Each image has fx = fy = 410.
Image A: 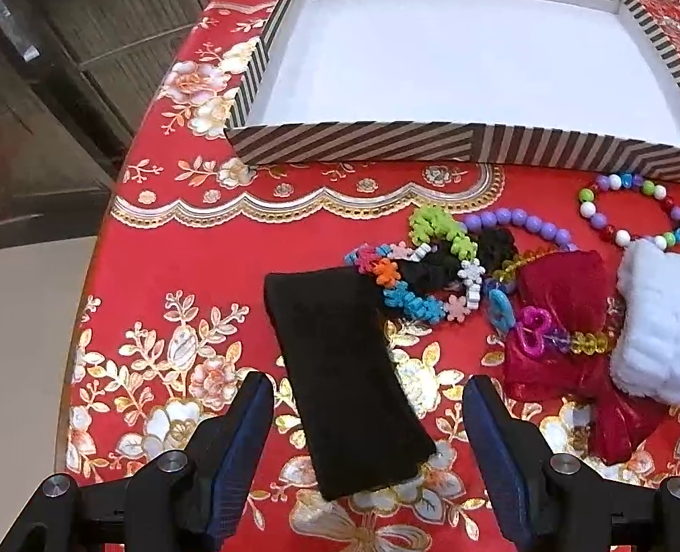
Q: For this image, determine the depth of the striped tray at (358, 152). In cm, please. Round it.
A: 24 centimetres
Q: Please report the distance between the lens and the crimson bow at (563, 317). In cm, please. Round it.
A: 17 centimetres
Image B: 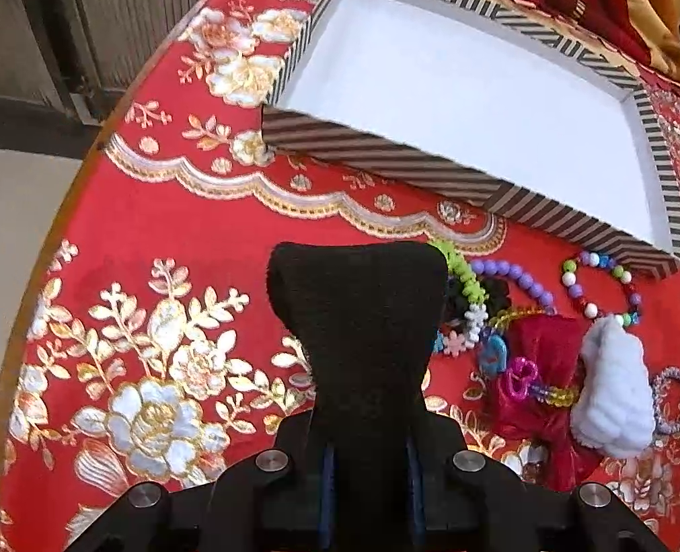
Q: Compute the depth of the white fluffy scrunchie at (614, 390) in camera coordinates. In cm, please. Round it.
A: 18 centimetres
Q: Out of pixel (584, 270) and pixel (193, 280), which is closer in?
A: pixel (193, 280)
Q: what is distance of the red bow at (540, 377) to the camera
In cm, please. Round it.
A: 20 centimetres
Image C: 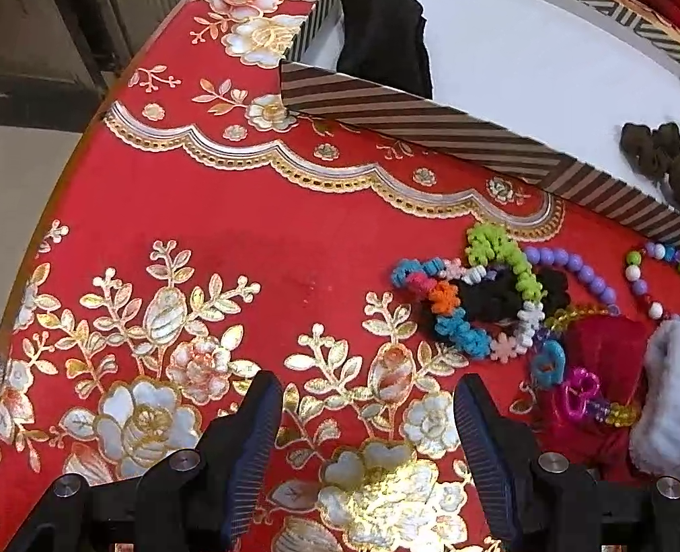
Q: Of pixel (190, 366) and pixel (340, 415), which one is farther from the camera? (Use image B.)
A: pixel (190, 366)
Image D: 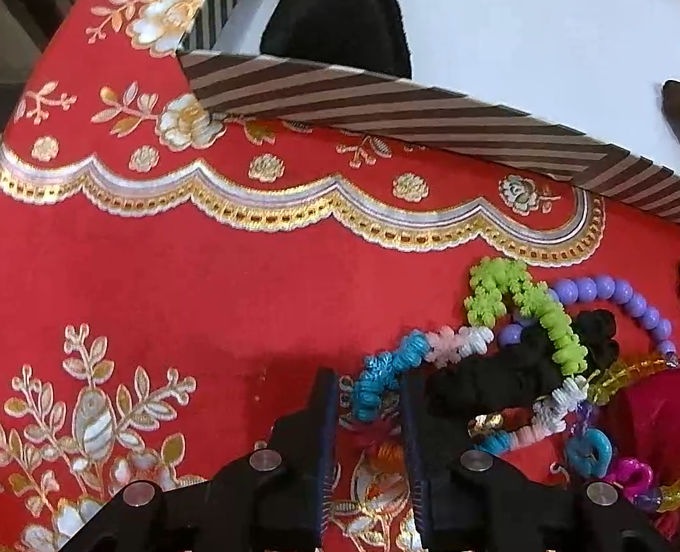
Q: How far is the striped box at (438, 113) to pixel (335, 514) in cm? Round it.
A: 13 centimetres
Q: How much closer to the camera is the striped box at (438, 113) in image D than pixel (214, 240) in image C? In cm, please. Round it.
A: 7 centimetres
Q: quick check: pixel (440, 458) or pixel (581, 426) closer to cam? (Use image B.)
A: pixel (440, 458)
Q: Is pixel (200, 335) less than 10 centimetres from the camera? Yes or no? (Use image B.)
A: no
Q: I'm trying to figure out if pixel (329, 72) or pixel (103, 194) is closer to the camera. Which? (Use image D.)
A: pixel (329, 72)
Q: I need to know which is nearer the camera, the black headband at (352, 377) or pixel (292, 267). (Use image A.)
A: the black headband at (352, 377)
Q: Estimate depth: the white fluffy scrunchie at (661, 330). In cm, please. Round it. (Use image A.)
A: 14 centimetres
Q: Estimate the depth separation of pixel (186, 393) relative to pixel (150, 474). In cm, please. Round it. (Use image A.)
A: 14 centimetres
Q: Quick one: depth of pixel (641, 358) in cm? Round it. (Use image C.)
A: 16 centimetres
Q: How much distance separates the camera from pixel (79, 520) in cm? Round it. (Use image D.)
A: 12 centimetres
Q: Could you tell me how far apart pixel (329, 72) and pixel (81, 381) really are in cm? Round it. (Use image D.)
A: 13 centimetres
